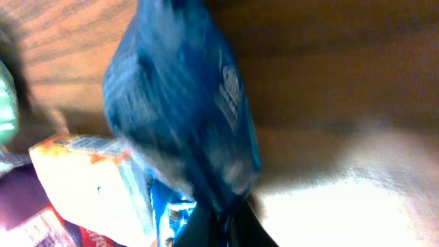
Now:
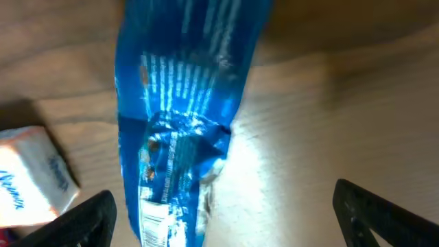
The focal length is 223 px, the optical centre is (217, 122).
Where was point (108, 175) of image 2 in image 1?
hidden
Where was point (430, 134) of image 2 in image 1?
out of view
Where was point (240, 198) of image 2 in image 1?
out of view
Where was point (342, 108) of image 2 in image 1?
out of view
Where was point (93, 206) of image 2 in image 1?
on the gripper
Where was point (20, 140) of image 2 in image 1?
[124, 162]
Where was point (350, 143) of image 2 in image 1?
out of view
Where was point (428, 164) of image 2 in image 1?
out of view
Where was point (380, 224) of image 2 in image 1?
on the gripper
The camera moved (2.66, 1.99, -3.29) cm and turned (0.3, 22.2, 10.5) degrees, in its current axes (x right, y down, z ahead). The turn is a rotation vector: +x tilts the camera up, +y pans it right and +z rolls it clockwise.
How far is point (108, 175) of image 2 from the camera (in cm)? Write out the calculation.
In image 1: hidden, so can't triangulate
Depth ≈ 14.2 cm
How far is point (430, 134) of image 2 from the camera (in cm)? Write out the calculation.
In image 1: out of view, so can't triangulate
Depth ≈ 12.2 cm
